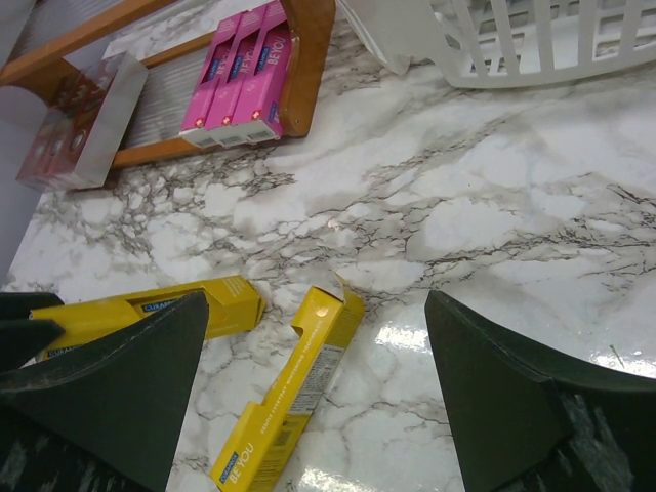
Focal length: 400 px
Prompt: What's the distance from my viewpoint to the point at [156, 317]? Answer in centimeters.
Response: 11.5

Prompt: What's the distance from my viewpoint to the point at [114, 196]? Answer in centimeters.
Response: 55.9

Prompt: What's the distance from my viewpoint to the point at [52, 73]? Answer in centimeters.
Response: 62.6

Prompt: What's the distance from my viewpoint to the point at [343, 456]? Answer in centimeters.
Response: 27.9

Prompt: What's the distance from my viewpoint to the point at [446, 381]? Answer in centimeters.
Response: 12.4

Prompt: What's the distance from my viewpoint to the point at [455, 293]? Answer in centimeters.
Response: 28.0

